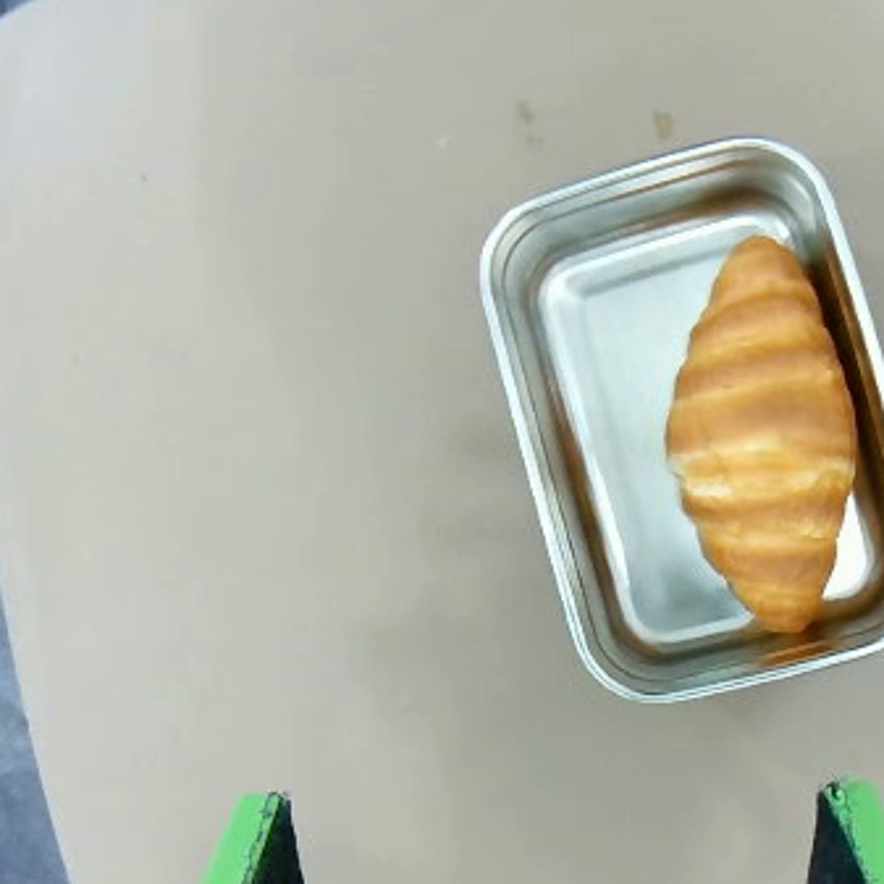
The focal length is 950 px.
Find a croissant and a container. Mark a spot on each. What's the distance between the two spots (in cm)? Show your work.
Croissant: pixel (762, 434), depth ≈ 32.3 cm
Container: pixel (596, 268), depth ≈ 37.1 cm
Gap in the image plane ≈ 9.0 cm
Depth gap = 37.1 − 32.3 = 4.8 cm
Straight-line distance = √(gap in the image plane² + depth gap²) = √(9.0² + 4.8²) = 10.2 cm
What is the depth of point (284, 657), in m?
0.42
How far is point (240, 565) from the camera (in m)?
0.42
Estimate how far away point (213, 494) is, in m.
0.42
